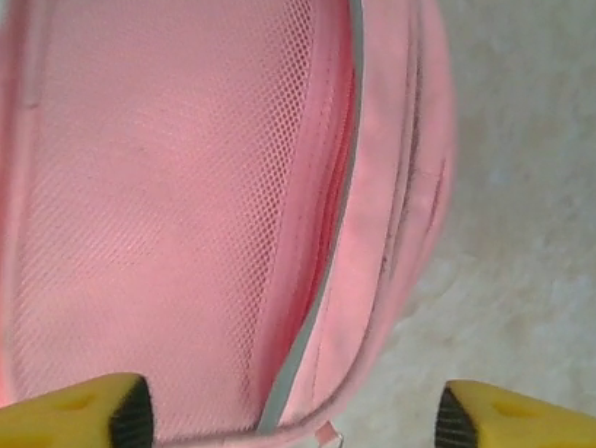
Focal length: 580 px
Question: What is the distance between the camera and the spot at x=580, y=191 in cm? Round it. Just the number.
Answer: 54

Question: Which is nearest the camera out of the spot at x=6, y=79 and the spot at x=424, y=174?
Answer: spot at x=6, y=79

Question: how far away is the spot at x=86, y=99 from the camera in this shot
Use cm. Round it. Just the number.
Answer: 17

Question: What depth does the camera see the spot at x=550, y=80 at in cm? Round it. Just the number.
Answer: 51

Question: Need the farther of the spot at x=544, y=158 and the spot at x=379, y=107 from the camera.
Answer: spot at x=544, y=158

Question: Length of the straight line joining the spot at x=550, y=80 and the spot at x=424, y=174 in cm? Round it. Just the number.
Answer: 30

